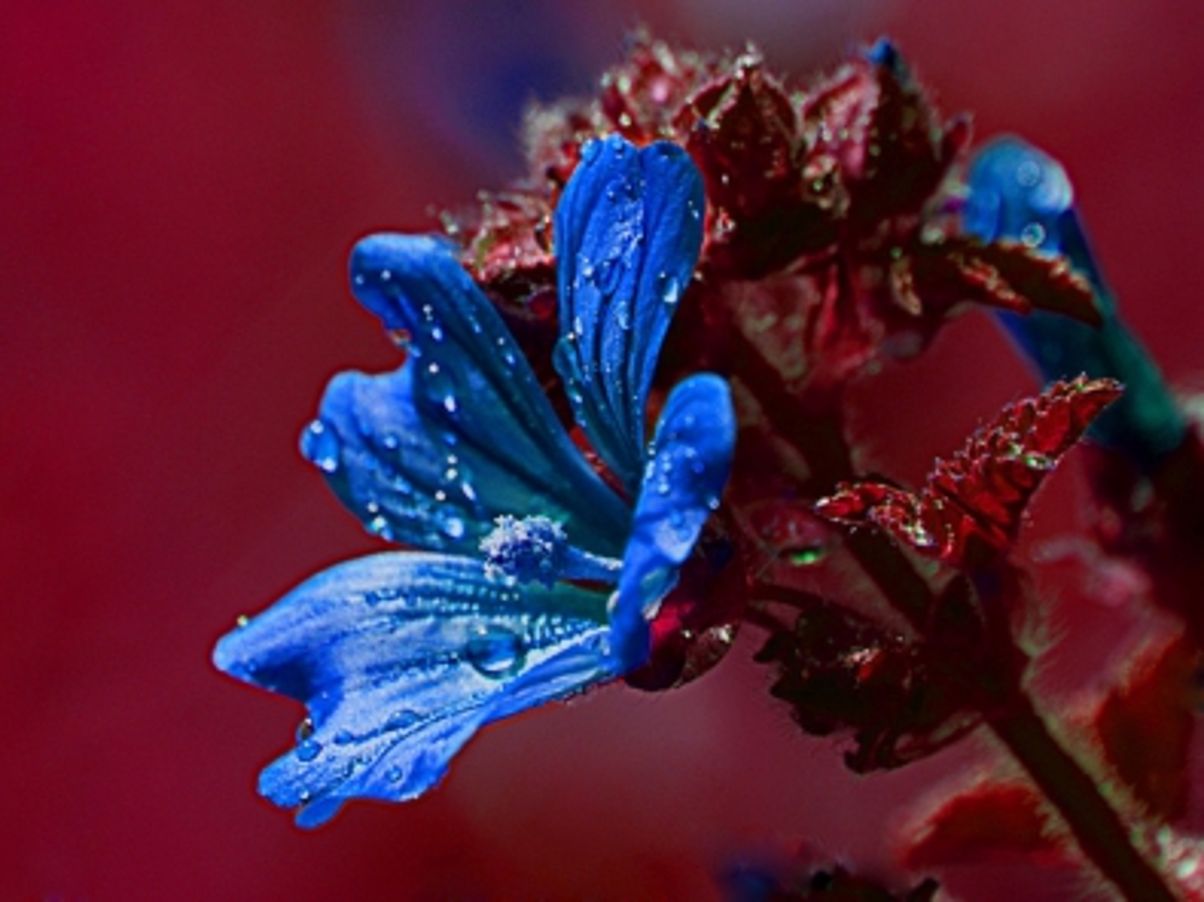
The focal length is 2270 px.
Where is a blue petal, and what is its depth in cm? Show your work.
Location: (409, 668)
Edge pixels: (220, 668), (605, 614)
Span in the image = sqrt((605 - 220)**2 + (668 - 614)**2) = 389 px
Actual span ~ 2.1 cm
Distance = focal length * actual span / span in the image = 2270 * 2.1 / 389 = 12.3 cm
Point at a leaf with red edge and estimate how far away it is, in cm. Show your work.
Location: (979, 479)
Edge pixels: (845, 522), (1120, 391)
Span in the image = sqrt((1120 - 845)**2 + (522 - 391)**2) = 305 px
Actual span ~ 1.5 cm
Distance = focal length * actual span / span in the image = 2270 * 1.5 / 305 = 11.2 cm
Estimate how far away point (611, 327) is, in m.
0.12
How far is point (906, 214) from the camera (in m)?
0.13
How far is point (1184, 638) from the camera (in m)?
0.15
